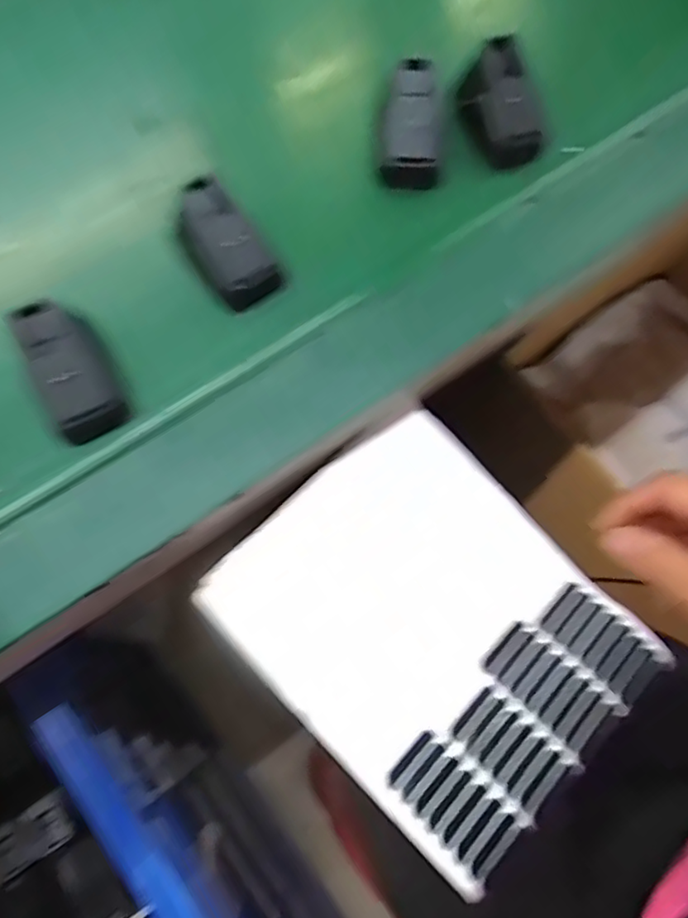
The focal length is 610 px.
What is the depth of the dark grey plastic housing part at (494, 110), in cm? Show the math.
Edge pixels: (485, 43), (533, 160)
Actual span ≈ 7.9 cm
Apparent span = √((533 − 485)² + (160 − 43)²) = 126 px
Distance = focal length × actual span / apparent span = 610 × 7.9 / 126 = 38.2 cm
